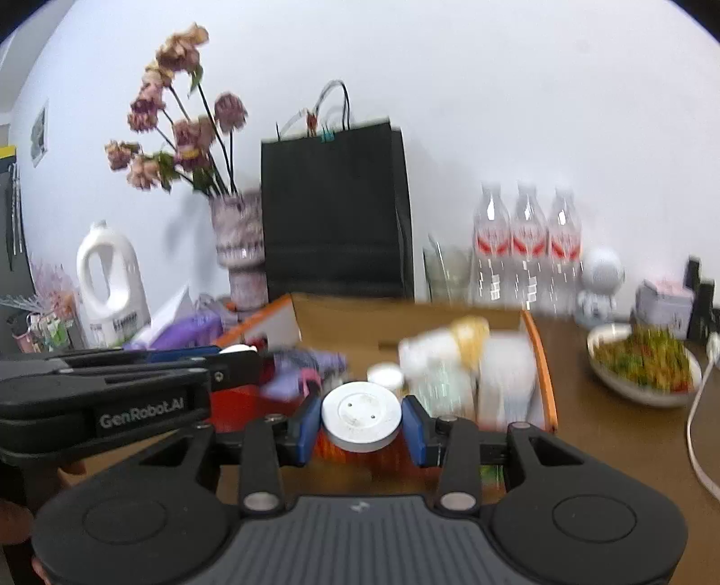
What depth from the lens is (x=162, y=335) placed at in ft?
1.21

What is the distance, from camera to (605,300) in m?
0.46

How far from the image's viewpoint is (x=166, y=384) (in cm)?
9.2

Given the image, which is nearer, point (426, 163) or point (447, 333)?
point (447, 333)

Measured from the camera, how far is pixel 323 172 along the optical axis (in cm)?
51.0

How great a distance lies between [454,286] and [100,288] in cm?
132.6

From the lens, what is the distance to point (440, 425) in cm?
10.0

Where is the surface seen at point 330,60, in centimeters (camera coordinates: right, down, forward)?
(-6.4, -52.1, 50.9)

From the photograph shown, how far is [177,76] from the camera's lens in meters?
0.61

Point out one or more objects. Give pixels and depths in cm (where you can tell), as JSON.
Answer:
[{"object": "small white lid", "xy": [385, 376]}, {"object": "round white puck", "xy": [361, 416], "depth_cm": 13.5}]

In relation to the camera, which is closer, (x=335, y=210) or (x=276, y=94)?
(x=335, y=210)

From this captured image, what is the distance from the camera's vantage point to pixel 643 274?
460mm

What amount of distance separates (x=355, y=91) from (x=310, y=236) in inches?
12.00

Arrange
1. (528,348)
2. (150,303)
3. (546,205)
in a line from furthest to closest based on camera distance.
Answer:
1. (150,303)
2. (546,205)
3. (528,348)

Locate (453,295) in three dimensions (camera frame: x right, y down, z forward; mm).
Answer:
(159, -49, 568)

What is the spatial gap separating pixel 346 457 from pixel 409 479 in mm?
54

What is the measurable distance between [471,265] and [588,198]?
255 millimetres

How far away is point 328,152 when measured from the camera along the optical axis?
1.634 ft
